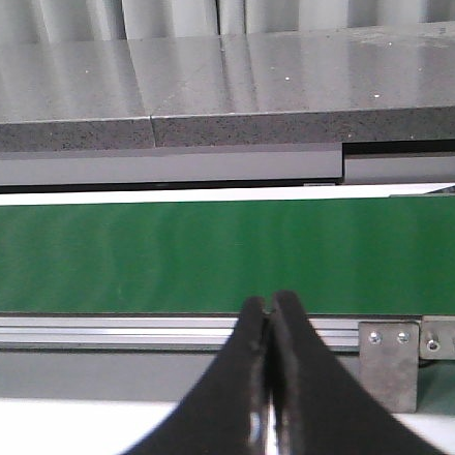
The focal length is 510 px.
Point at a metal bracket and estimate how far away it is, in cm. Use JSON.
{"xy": [388, 341], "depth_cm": 29.5}
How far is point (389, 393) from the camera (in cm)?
31.1
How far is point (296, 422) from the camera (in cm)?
6.8
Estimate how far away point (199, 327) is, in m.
0.308
